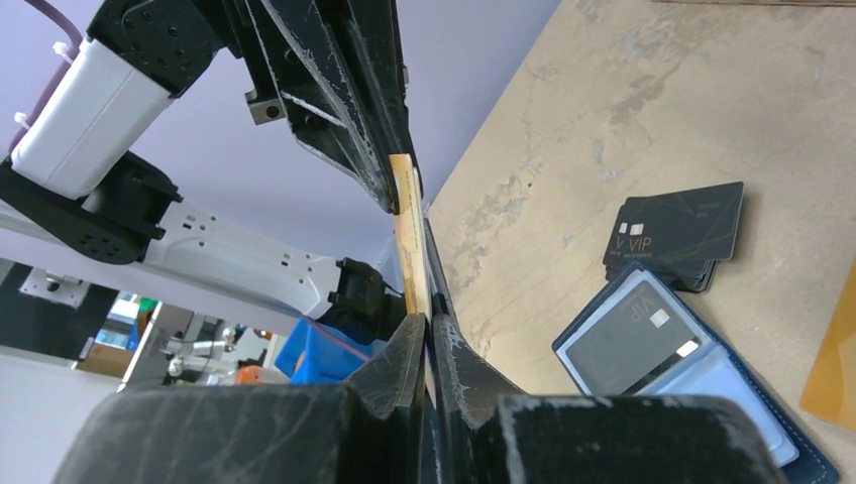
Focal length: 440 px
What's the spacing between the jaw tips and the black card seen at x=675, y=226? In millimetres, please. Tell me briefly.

Straight-line range from the fingertips to the black card seen at x=675, y=226: 239 millimetres.

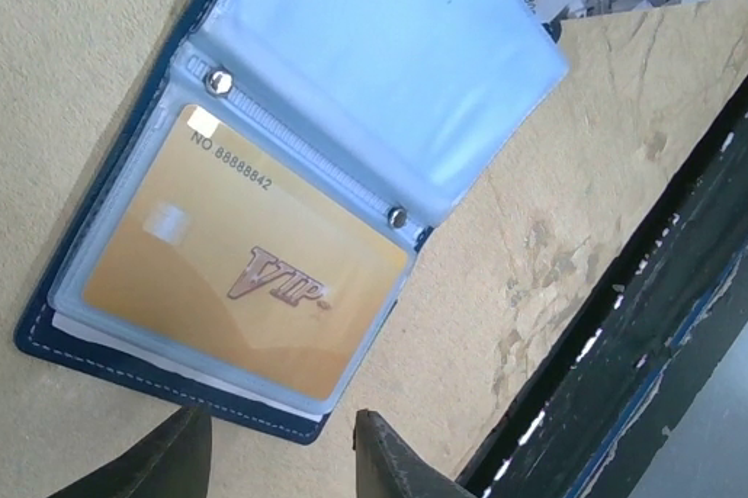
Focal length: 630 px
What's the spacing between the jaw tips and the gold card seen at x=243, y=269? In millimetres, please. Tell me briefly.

Straight-line range from the fingertips to the gold card seen at x=243, y=269: 44 millimetres.

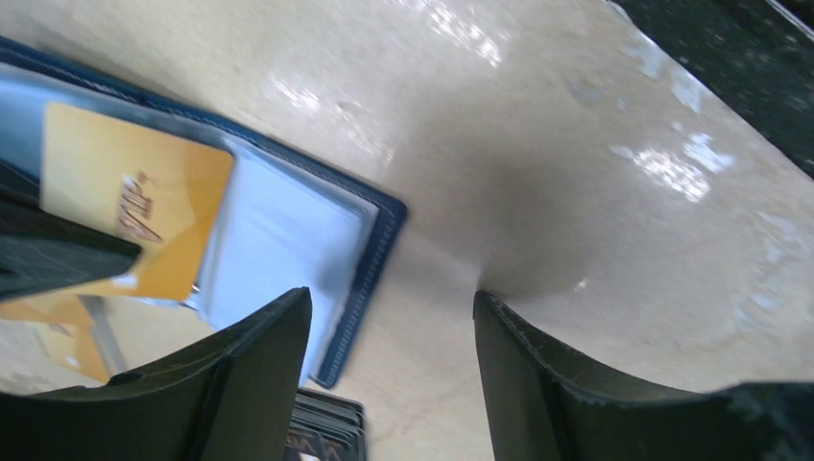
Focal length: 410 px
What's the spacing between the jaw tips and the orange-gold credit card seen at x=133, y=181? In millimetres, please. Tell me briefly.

Straight-line range from the fingertips to the orange-gold credit card seen at x=133, y=181: 100 millimetres.

